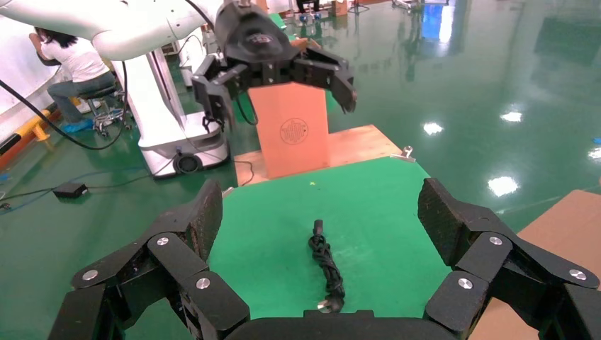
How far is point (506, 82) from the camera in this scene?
2543 millimetres

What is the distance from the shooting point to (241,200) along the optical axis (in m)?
0.816

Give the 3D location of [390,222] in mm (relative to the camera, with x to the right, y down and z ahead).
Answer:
(203, 112, 711)

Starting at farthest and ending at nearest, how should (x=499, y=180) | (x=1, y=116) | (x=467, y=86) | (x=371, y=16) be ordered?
1. (x=371, y=16)
2. (x=1, y=116)
3. (x=467, y=86)
4. (x=499, y=180)

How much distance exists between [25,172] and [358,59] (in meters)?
3.205

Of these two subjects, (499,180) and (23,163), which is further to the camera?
(23,163)

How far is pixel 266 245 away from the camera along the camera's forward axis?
679 mm

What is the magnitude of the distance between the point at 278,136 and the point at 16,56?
3.430m

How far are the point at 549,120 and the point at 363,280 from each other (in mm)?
2190

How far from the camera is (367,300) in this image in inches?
21.90

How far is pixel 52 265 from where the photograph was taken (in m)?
1.721

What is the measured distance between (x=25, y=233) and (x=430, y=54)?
3711 millimetres

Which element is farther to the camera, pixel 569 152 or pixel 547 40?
pixel 547 40

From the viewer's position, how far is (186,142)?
206.9 cm

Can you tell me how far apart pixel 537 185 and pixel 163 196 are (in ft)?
7.351

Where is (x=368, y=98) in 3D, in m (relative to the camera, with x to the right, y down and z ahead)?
(0.531, -0.606, 2.504)

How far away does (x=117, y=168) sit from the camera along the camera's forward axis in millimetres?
2474

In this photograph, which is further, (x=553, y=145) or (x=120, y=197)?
(x=120, y=197)

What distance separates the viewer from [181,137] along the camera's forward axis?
2.041m

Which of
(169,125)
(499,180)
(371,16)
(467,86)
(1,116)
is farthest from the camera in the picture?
(371,16)

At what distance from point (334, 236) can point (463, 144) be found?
1.580 metres

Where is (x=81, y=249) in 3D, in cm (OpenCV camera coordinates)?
(-130.1, 44.8, 179.9)

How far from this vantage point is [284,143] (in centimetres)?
170.4
